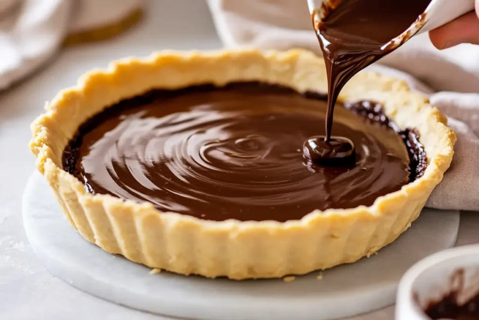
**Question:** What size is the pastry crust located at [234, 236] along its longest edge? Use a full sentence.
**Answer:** The estimate for the length of the pastry crust located at [234, 236] is 228 mm.

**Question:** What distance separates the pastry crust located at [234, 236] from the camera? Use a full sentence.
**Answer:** The scene depth at the pastry crust located at [234, 236] is 460 mm.

